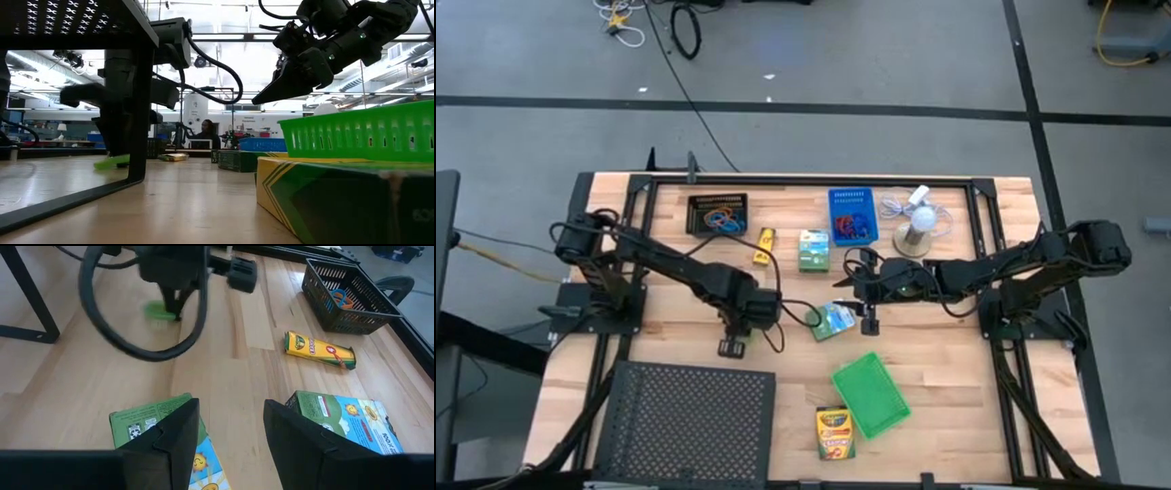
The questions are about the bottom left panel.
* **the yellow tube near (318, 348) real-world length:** 102 mm
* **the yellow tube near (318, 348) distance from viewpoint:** 308 mm
